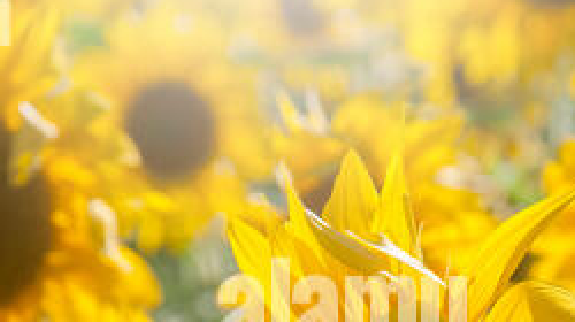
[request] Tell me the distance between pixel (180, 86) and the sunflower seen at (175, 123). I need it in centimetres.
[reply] It comes to 3 centimetres.
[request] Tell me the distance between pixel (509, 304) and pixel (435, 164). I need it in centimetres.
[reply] It comes to 43 centimetres.
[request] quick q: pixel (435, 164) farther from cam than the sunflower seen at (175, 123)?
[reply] nope
